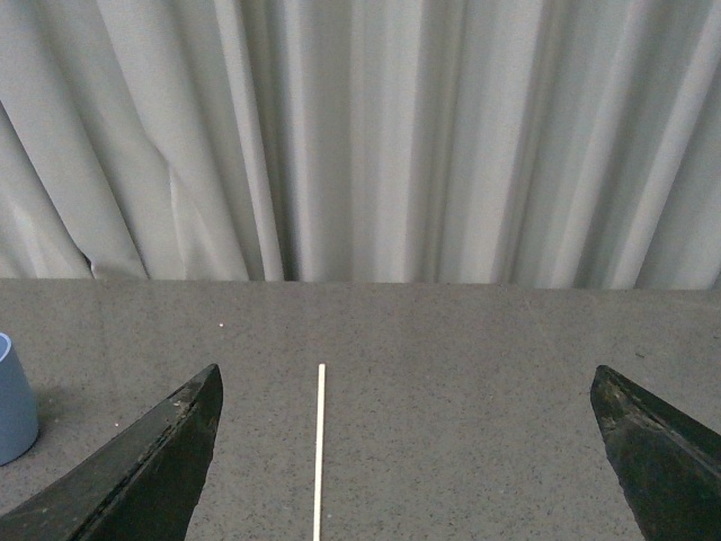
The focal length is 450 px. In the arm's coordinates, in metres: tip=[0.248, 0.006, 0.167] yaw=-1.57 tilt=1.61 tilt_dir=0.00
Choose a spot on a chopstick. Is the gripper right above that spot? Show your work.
Chopstick: at (319, 451)
Spot straight below the gripper: below the picture
Gap right in the picture ≈ -0.052 m
Gap up in the picture ≈ 0.216 m
Picture right, in the arm's axes = (cos(yaw), sin(yaw)) = (cos(-1.57), sin(-1.57)) = (0.001, -1.000)
Picture up, in the arm's axes = (-sin(yaw), cos(yaw)) = (1.000, 0.001)
Move = gap right * picture right + gap up * picture up = -0.052 * (0.001, -1.000) + 0.216 * (1.000, 0.001) = (0.216, 0.052) m
Goal = tip + move = (0.248, 0.006) + (0.216, 0.052) = (0.464, 0.058) m
Distance to move = sqrt(0.216^2 + 0.052^2) = 0.222 m
Lined up (within 0.02 m)? 0.222 >= 0.02, so no
